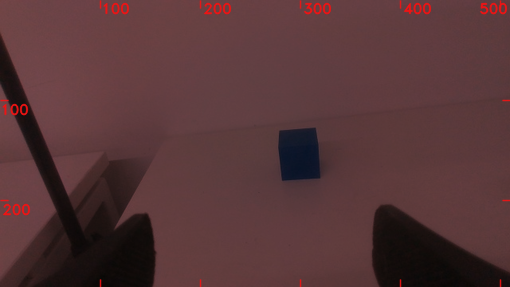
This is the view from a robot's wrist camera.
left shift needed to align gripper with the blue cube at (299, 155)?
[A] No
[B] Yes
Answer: A
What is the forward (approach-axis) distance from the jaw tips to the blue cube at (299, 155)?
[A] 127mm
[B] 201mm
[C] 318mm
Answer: C
